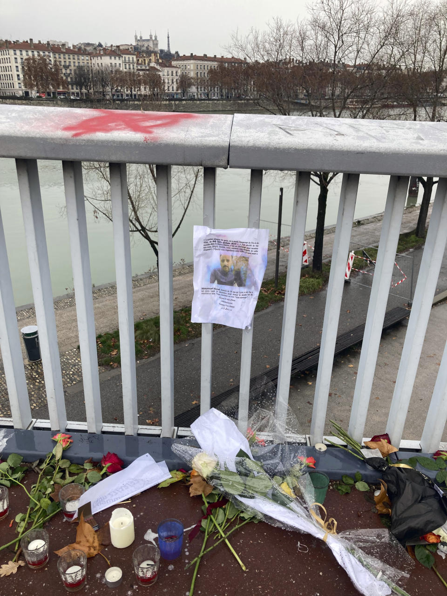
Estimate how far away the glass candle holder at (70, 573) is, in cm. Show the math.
Edge pixels: (72, 550), (72, 591)
Real size: about 13.4 cm
Size in pixels = 591 - 550 = 41 px
Focal length: about 440 px
Distance = focal length * real size / size in pixels = 440 * 13.4 / 41 = 143.8 cm
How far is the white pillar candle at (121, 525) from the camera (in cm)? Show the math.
Edge pixels: (119, 507), (124, 548)
Real size: about 14.3 cm
Size in pixels = sqrt((124 - 119)^2 + (548 - 507)^2) = 41 px
Distance = focal length * real size / size in pixels = 440 * 14.3 / 41 = 153.5 cm
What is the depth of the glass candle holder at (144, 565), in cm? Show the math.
Edge pixels: (146, 543), (146, 585)
Real size: about 13.6 cm
Size in pixels = 585 - 543 = 42 px
Distance = focal length * real size / size in pixels = 440 * 13.6 / 42 = 142.5 cm
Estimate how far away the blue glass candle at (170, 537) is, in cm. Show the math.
Edge pixels: (170, 519), (170, 561)
Real size: about 14.3 cm
Size in pixels = 561 - 519 = 42 px
Distance = focal length * real size / size in pixels = 440 * 14.3 / 42 = 149.8 cm
